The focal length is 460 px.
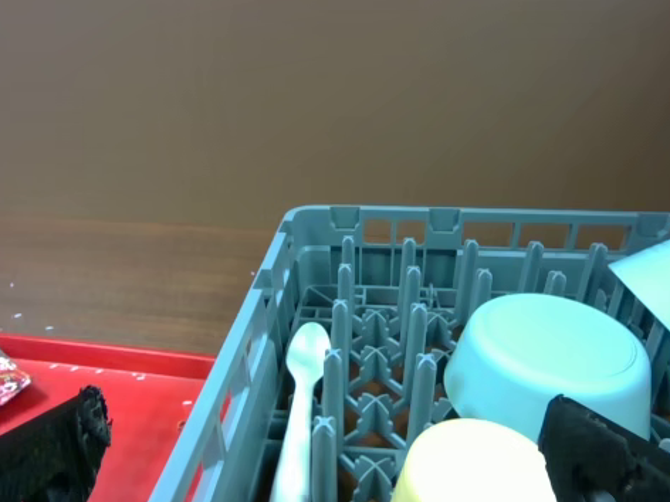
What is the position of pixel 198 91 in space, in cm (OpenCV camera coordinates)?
(-17.8, -20.8, 59.3)

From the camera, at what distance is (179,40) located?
1.865 feet

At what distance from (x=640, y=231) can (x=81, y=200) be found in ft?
2.36

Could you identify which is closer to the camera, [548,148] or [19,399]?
[19,399]

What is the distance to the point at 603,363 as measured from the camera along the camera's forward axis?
9.98 inches

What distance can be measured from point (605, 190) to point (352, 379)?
1.387 feet

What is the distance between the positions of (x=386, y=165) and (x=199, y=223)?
0.29 m

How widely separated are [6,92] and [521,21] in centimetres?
68.1

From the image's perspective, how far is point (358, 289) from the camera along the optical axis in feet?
1.50

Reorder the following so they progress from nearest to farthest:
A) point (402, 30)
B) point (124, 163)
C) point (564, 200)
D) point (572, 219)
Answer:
point (572, 219) < point (402, 30) < point (564, 200) < point (124, 163)

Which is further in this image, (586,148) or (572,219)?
(586,148)

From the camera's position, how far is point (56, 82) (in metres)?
0.61

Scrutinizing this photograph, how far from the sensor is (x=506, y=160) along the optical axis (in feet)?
1.89

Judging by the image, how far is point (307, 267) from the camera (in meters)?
0.46

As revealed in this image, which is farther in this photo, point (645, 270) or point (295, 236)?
point (295, 236)

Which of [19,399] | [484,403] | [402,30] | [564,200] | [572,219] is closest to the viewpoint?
[484,403]

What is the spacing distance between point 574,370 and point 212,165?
521 millimetres

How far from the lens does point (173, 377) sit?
14.72 inches

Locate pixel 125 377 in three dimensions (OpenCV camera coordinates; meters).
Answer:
(-0.172, 0.105, 0.374)

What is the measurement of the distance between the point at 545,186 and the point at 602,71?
0.463ft

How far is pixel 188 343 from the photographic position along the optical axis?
420 mm

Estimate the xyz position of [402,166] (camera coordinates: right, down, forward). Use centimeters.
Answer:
(8.7, -10.9, 59.8)

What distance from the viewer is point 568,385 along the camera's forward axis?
0.24m
